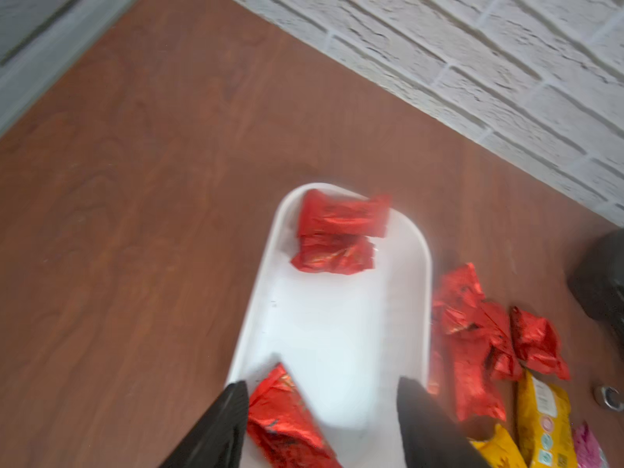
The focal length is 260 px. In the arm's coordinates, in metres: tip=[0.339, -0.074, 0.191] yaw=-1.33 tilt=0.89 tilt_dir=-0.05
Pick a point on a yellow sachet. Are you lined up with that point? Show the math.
Yellow sachet: pixel (545, 433)
Going straight down, the gripper lands at: (266, 360)
Error right in the image: about 0.305 m
Error up in the image: about -0.075 m
Image right, in the arm's axes = (cos(yaw), sin(yaw)) = (cos(-1.33), sin(-1.33)) = (0.238, -0.971)
Image up, in the arm's axes = (-sin(yaw), cos(yaw)) = (0.971, 0.238)
Move = error right * image right + error up * image up = 0.305 * (0.238, -0.971) + (-0.075) * (0.971, 0.238) = (0.000, -0.314) m
Goal = tip + move = (0.339, -0.074) + (0.000, -0.314) = (0.339, -0.388) m
Length of the move = sqrt(0.000^2 + (-0.314)^2) = 0.314 m
Lined up (within 0.02 m)? 0.314 >= 0.02, so no
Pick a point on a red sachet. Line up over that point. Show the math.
Red sachet: pixel (282, 428)
Going straight down, the gripper lands at: (266, 360)
Error right in the image: about 0.015 m
Error up in the image: about -0.049 m
Image right, in the arm's axes = (cos(yaw), sin(yaw)) = (cos(-1.33), sin(-1.33)) = (0.238, -0.971)
Image up, in the arm's axes = (-sin(yaw), cos(yaw)) = (0.971, 0.238)
Move = error right * image right + error up * image up = 0.015 * (0.238, -0.971) + (-0.049) * (0.971, 0.238) = (-0.044, -0.026) m
Goal = tip + move = (0.339, -0.074) + (-0.044, -0.026) = (0.295, -0.100) m
Length of the move = sqrt((-0.044)^2 + (-0.026)^2) = 0.051 m
Lined up before moving (within 0.02 m)? 0.051 >= 0.02, so no
